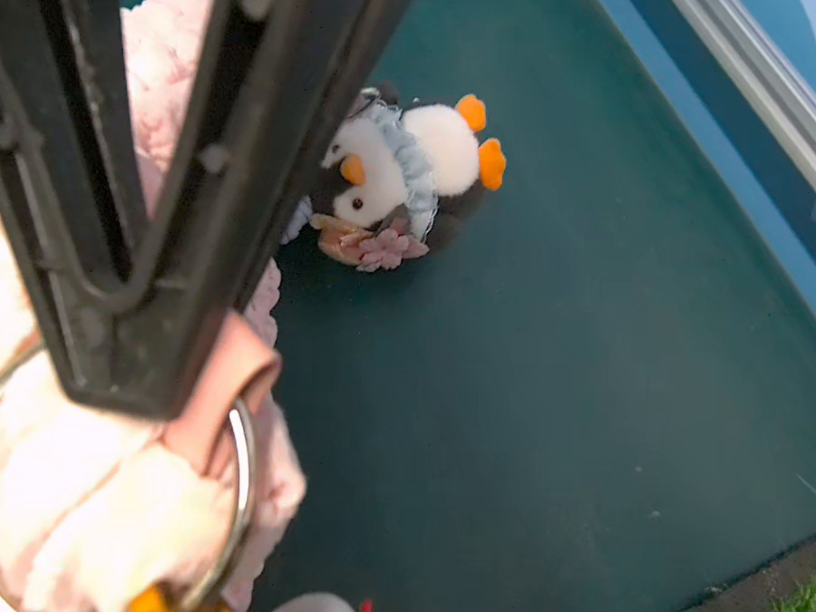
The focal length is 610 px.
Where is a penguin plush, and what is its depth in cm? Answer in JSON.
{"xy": [410, 168], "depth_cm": 32.6}
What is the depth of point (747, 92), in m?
0.525
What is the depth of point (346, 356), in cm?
32.9
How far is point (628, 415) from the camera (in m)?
0.378
